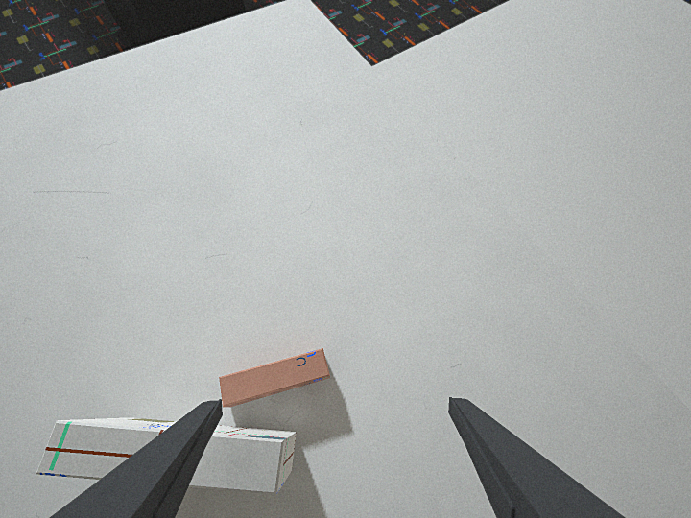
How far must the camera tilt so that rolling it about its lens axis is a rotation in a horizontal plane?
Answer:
24°.
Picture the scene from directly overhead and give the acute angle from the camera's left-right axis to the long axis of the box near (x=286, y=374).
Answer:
16°.
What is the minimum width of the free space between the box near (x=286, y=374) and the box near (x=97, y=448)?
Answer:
0.009 meters.
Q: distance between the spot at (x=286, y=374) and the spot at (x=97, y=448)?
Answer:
0.078 meters.
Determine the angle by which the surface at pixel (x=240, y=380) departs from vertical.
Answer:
90°.
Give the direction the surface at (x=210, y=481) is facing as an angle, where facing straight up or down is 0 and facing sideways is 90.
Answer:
0°.
